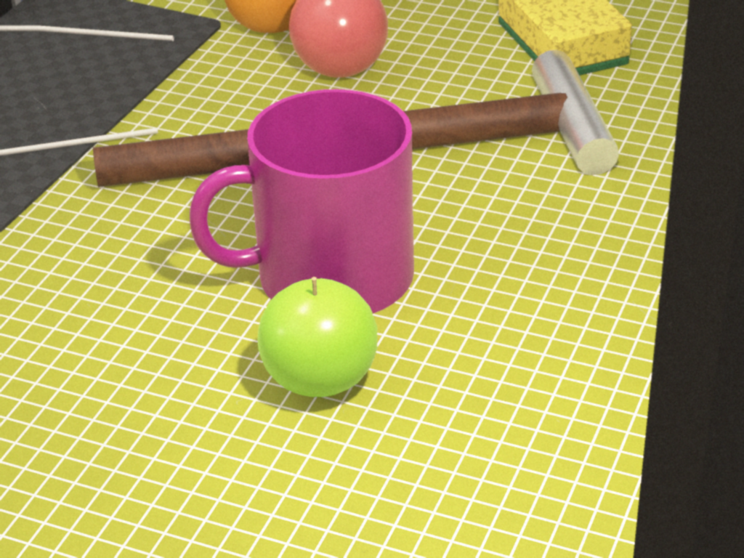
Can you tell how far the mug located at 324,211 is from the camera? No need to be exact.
34 inches
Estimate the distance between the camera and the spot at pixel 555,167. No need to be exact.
40 inches
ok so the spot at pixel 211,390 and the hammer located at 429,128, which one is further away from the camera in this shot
The hammer located at 429,128
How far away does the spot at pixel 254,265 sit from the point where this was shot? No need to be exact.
37 inches
